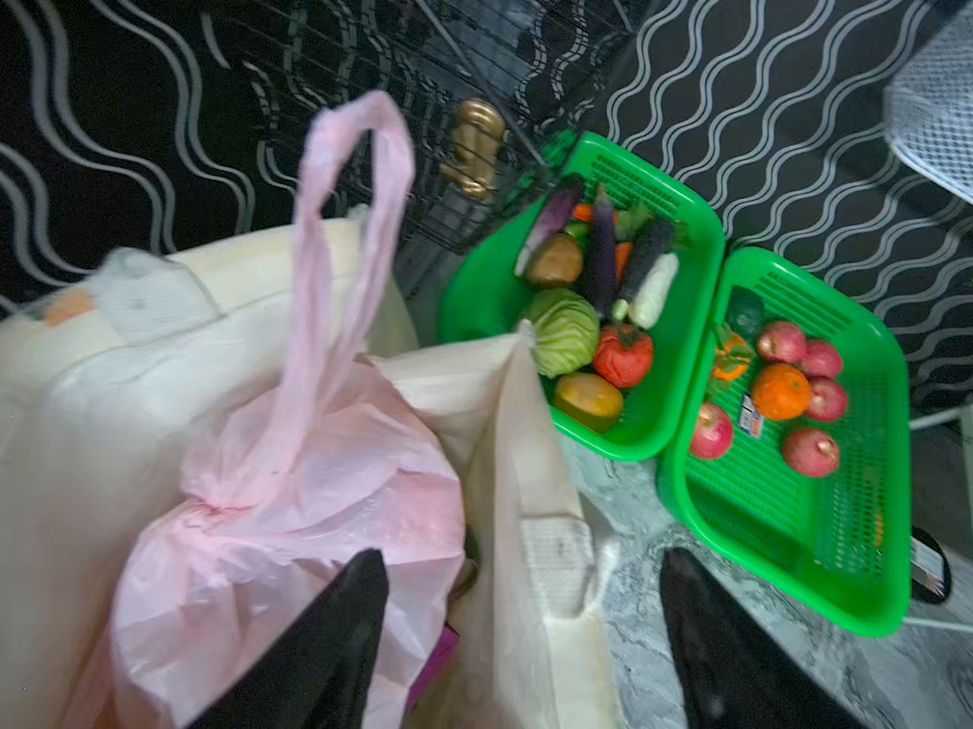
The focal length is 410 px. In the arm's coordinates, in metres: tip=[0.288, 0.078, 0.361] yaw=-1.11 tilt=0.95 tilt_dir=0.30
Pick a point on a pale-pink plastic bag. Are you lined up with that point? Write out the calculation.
Pale-pink plastic bag: at (287, 505)
Where the gripper would land, going straight down: (460, 569)
Offset right in the picture ≈ -0.085 m
Offset up in the picture ≈ 0.026 m
Picture right, in the arm's axes = (cos(yaw), sin(yaw)) = (cos(-1.11), sin(-1.11)) = (0.445, -0.896)
Picture up, in the arm's axes = (-sin(yaw), cos(yaw)) = (0.896, 0.445)
Move = offset right · picture right + offset up · picture up = -0.085 · (0.445, -0.896) + 0.026 · (0.896, 0.445) = (-0.015, 0.088) m
New position = tip + move = (0.288, 0.078) + (-0.015, 0.088) = (0.273, 0.166) m
Distance to move = √((-0.015)² + 0.088²) = 0.089 m
Lined up (within 0.02 m)? 0.089 ≥ 0.02, so no
